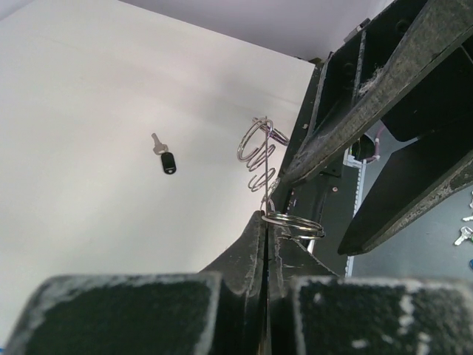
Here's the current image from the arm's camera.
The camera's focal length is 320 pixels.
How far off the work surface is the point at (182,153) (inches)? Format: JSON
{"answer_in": 0.0}

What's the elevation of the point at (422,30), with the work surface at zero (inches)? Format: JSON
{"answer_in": 17.0}

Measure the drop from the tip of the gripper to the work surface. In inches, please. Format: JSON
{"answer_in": 13.7}

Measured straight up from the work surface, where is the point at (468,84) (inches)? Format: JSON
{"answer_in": 16.0}

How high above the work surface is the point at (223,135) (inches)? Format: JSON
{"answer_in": 0.0}

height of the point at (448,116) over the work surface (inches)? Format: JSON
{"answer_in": 15.3}

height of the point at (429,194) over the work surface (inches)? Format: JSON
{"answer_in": 15.5}

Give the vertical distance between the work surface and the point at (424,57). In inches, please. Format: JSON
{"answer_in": 16.8}

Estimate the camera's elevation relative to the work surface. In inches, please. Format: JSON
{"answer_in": 18.8}

